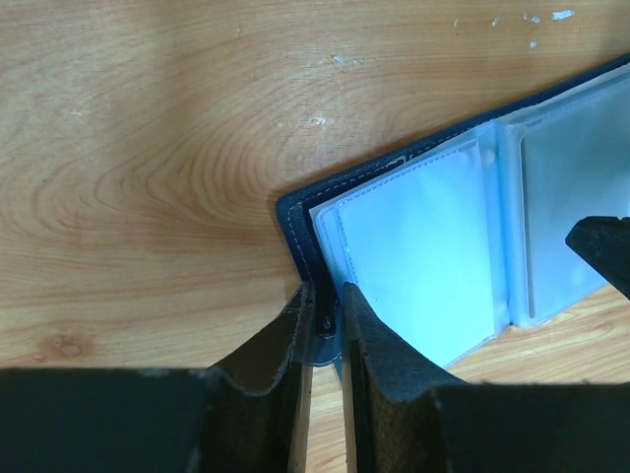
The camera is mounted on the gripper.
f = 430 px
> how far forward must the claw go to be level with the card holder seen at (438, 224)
Close to 0.9 in.
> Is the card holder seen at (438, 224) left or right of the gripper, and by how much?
Around 1.6 in to the right.
